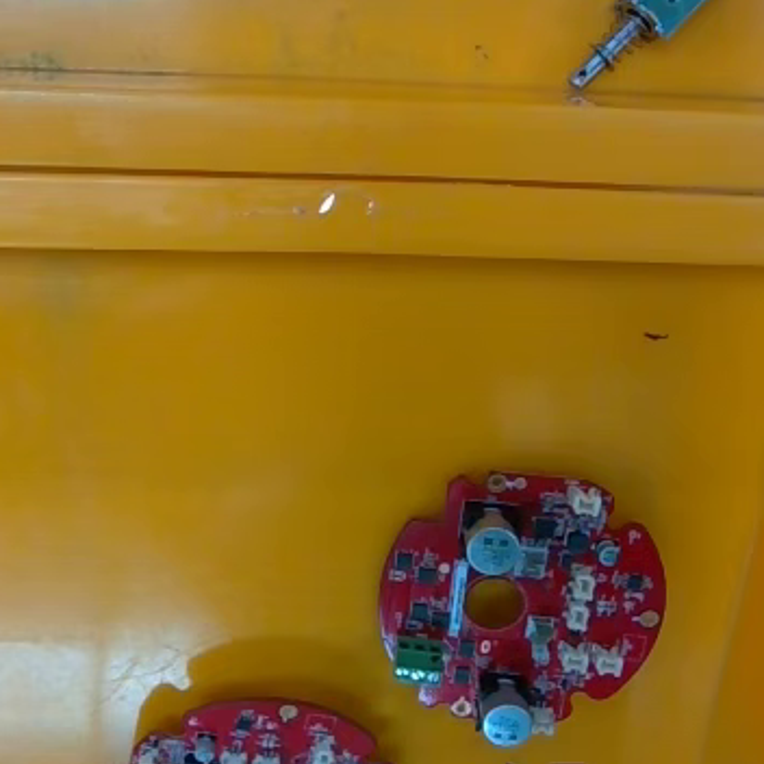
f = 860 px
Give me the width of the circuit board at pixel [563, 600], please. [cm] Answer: About 9.0 cm.
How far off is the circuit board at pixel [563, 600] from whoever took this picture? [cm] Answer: About 27.4 cm.
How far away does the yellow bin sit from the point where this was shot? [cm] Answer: About 17.2 cm.
